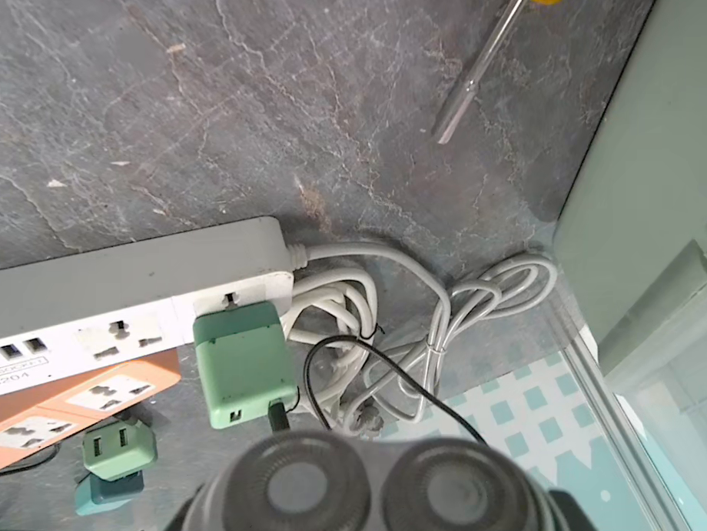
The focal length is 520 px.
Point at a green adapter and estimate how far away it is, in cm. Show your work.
Position in the image: (246, 369)
Endpoints: (200, 374), (288, 354)
Apparent span = sqrt((288 - 200)^2 + (374 - 354)^2) = 90 px
True span: about 4.1 cm
Distance = focal length * true span / apparent span = 520 * 4.1 / 90 = 23.7 cm
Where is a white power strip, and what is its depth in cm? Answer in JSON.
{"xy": [4, 331], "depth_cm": 20.7}
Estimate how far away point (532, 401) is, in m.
0.856
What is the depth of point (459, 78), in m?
0.233
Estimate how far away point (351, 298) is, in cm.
35.2
